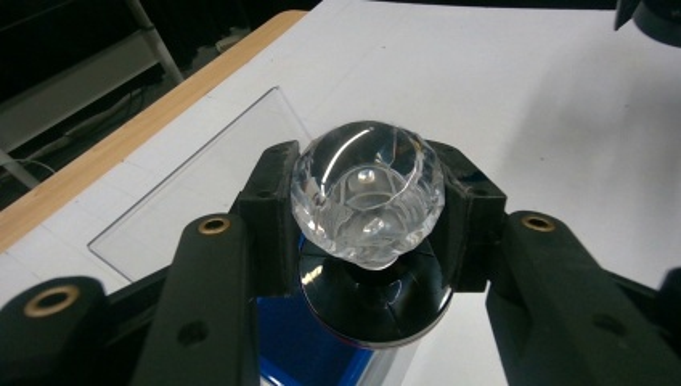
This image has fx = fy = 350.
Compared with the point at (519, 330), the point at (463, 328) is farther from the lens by 12.4 cm.
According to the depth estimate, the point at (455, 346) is 18.7 cm from the camera.
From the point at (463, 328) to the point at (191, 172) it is 17.2 cm.
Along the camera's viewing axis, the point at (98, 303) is 5.9 cm out.
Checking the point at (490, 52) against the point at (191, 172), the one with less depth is the point at (191, 172).
